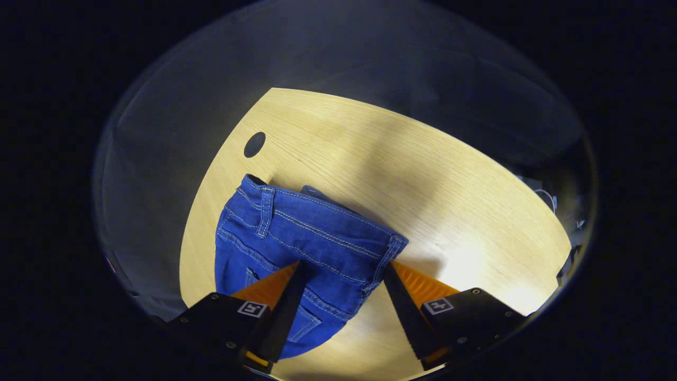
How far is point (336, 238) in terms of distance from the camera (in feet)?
0.455

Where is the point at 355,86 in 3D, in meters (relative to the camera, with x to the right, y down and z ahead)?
(0.043, -0.341, 0.377)

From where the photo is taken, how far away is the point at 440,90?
1.089 ft

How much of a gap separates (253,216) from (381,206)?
0.433ft

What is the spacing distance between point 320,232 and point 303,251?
0.088ft

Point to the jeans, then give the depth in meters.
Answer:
(296,233), 0.150 meters

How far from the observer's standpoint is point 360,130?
184 mm

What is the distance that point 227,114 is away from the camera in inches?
10.83

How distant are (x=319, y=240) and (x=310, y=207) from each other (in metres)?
0.034

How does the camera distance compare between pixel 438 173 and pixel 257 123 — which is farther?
pixel 257 123

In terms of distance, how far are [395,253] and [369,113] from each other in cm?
18.1

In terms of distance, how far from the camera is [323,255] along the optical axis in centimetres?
13.8

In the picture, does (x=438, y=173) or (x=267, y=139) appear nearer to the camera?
(x=438, y=173)

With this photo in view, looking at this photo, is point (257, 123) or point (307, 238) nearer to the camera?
point (307, 238)

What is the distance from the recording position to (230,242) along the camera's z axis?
0.160 m

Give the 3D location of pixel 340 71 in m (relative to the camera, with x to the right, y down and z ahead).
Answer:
(0.000, -0.366, 0.331)

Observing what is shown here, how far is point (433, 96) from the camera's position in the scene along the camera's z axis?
0.369 metres

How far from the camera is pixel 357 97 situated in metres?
0.409
